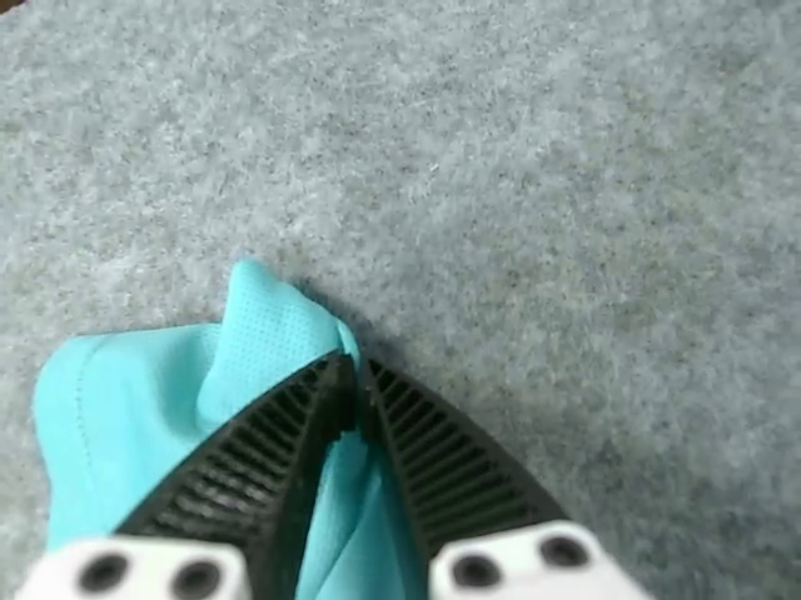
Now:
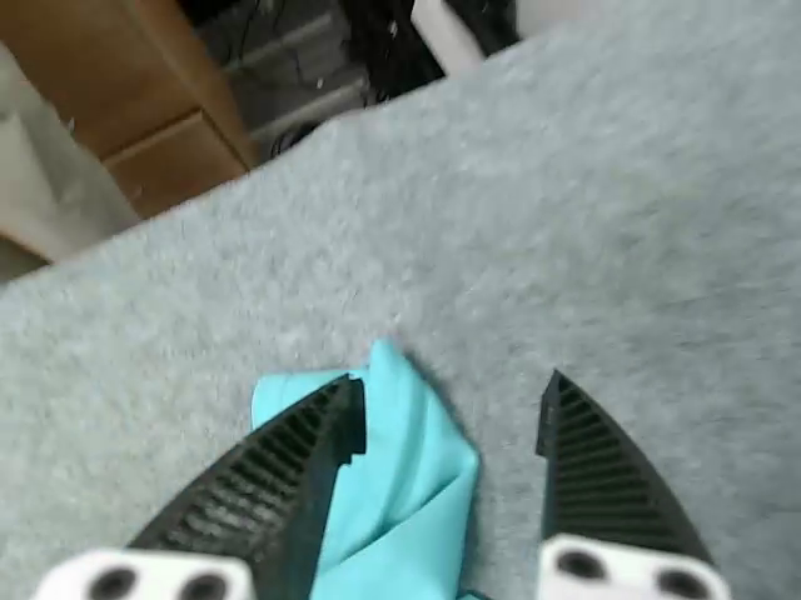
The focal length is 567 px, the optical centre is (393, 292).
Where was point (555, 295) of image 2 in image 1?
[594, 169]
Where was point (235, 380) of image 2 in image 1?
[26, 347]
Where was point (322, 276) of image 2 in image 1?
[166, 157]
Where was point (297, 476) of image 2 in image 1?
on the gripper
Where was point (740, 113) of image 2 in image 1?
out of view
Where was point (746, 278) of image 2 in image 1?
out of view
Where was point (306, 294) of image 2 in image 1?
[140, 190]
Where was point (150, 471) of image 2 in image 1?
out of view
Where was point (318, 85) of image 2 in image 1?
out of view
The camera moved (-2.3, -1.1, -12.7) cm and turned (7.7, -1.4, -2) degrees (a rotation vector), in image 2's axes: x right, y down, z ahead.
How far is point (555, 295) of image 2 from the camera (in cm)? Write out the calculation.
Match in image 1: (594, 169)
Lens distortion: small
Corrected for the turn = (594, 169) rotated by (-7.7, 1.4, 2) degrees = (609, 253)
Disparity in x = 609 − 555 = 54 px
Pixels from centre = 609 − 393 = 216 px
Depth = (focal length × move right − pixels from centre × move ahead) / disparity = (567 × (-2.3) − 216 × (-12.7)) / 54 = (-1304.1 − (-2743.2)) / 54 = 1439.1 / 54 = 26.6 cm
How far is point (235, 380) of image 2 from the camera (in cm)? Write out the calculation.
Match in image 1: (26, 347)
Lens distortion: small
Corrected for the turn = (26, 347) rotated by (-7.7, 1.4, 2) degrees = (35, 411)
Disparity in x = 35 − 235 = -200 px
Pixels from centre = 35 − 393 = -358 px
Depth = (focal length × move right − pixels from centre × move ahead) / disparity = (567 × (-2.3) − (-358) × (-12.7)) / (-200) = (-1304.1 − 4546.6) / (-200) = -5850.7 / (-200) = 29.3 cm
